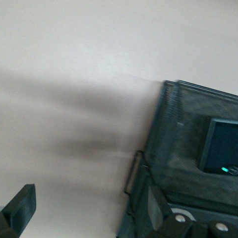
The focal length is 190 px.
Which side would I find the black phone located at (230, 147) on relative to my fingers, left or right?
From what I can see, right.
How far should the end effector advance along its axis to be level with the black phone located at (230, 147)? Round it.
Roughly 4 in.
